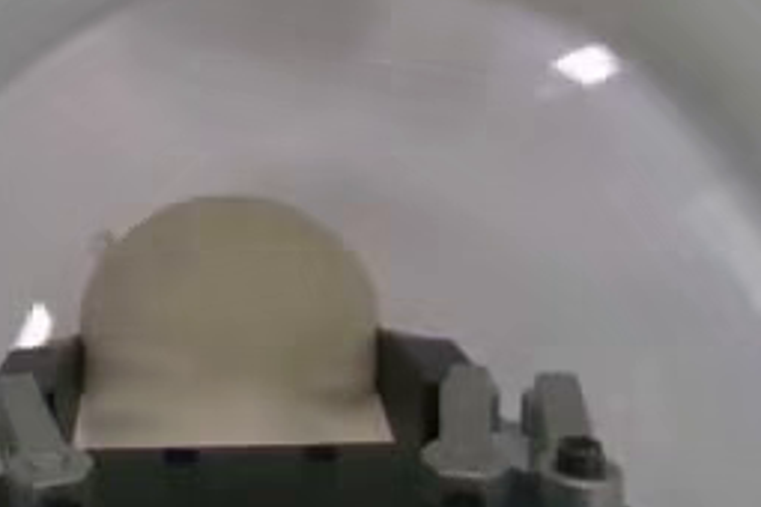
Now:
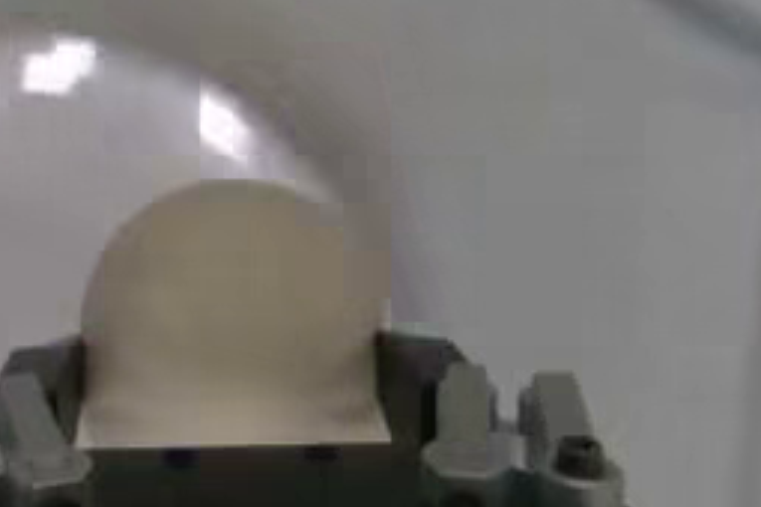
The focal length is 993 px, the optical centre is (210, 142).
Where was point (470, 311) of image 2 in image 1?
out of view
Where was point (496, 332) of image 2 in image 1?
out of view
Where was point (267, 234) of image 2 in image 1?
moved
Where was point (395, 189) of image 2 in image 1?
out of view
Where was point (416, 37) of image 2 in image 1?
out of view
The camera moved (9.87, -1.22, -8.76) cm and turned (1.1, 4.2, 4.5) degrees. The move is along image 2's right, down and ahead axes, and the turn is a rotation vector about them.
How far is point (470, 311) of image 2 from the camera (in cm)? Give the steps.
Same point in image 1: out of view, so can't triangulate
Depth ≈ 45.6 cm
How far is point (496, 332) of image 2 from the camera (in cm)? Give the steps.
Same point in image 1: out of view, so can't triangulate
Depth ≈ 45.7 cm
